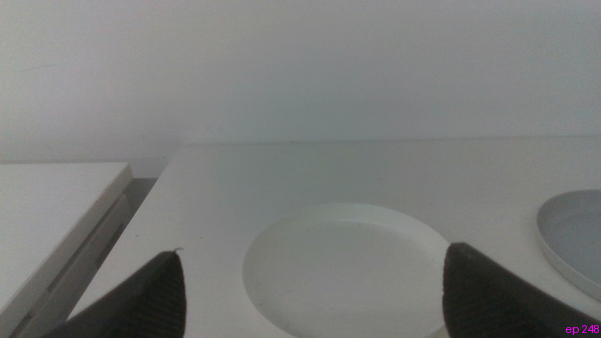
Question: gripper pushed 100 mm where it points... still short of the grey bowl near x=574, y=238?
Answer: yes

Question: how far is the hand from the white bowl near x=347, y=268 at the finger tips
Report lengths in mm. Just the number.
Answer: 267

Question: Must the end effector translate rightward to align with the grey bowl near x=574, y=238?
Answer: yes

